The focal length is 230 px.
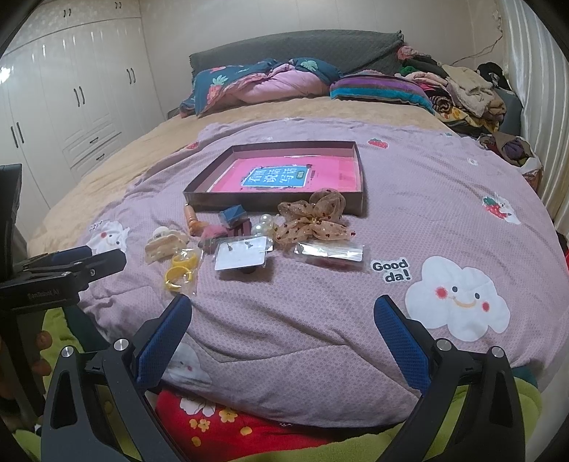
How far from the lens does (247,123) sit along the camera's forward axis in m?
0.742

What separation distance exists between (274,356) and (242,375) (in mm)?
47

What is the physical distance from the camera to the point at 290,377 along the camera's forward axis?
194mm

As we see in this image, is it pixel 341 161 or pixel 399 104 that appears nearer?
pixel 341 161

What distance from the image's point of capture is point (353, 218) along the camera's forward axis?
315 millimetres

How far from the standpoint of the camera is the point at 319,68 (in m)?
1.140

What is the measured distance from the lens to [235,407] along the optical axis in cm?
22.6

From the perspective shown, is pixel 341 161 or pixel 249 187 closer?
pixel 249 187

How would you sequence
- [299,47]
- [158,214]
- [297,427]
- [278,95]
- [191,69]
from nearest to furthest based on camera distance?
[297,427], [158,214], [278,95], [299,47], [191,69]

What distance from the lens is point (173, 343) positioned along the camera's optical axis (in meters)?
0.085

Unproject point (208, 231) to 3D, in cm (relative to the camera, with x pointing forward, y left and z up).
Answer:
(29.9, 10.5, 0.0)

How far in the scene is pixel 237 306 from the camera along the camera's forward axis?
23.1 centimetres

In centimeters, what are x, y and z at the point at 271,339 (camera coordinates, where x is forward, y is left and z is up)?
(21.0, 1.3, -11.1)

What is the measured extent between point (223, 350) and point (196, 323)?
4.4 centimetres

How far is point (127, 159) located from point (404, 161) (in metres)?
1.159

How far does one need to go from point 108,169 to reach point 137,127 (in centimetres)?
180.8

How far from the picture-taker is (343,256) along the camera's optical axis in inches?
9.78

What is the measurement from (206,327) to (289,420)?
156 millimetres

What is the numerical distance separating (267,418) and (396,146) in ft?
2.094

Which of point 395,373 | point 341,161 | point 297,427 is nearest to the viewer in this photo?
point 395,373

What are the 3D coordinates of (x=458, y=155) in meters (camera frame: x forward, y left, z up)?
(0.453, -0.479, 0.211)

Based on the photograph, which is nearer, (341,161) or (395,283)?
(395,283)

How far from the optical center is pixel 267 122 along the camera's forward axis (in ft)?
2.475
